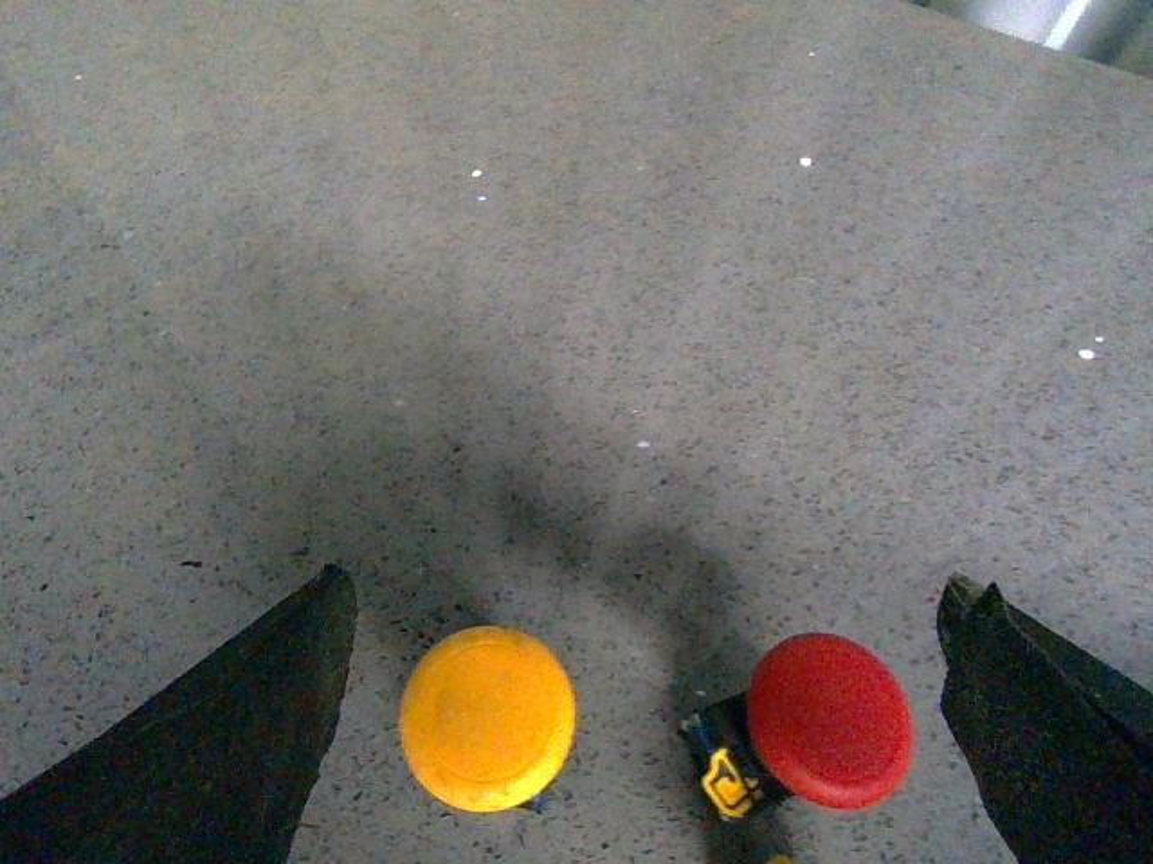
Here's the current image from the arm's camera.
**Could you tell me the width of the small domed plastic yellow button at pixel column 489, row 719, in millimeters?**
approx. 37 millimeters

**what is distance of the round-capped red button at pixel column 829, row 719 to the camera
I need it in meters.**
approx. 0.157 meters

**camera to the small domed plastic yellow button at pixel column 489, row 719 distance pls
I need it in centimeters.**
approx. 14.7 centimeters

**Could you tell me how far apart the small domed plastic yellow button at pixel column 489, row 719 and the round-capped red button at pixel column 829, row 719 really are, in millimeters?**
approx. 74 millimeters

